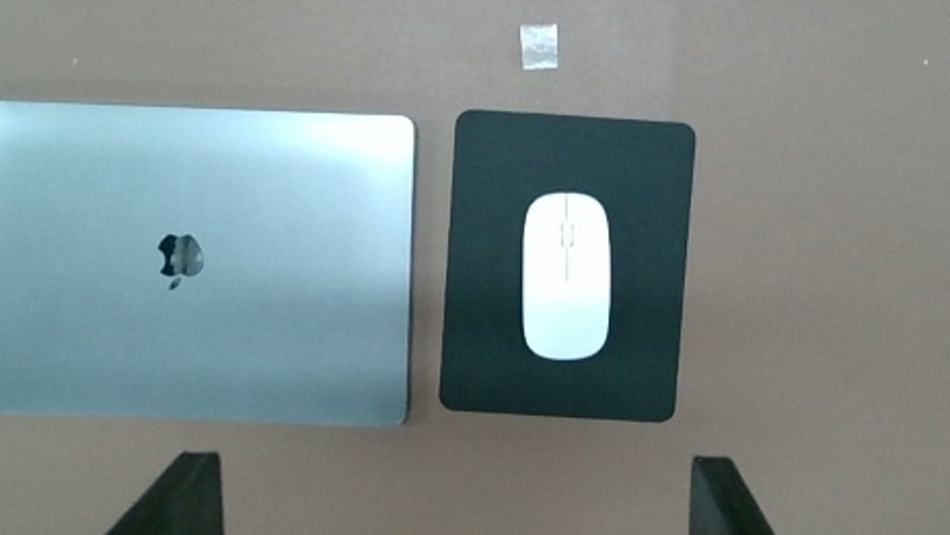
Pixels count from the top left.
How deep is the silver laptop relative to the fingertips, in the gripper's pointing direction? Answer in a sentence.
The fingertips would draw even with the silver laptop after a forward move of 35.9 centimetres.

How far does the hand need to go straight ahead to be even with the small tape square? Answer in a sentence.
The forward offset of the small tape square from the gripper's fingertips along the approach axis is 38.0 centimetres.

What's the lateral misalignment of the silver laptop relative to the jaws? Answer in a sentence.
Relative to the jaws, the side-to-side position of the silver laptop is 21.7 centimetres to the left.

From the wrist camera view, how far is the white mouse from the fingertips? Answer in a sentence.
The distance from the fingertips to the white mouse is 37.1 centimetres.

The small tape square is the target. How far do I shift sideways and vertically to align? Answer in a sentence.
Along its own axes, the gripper should go toward the small tape square by 3.1 centimetres to the right and 11.0 centimetres up.

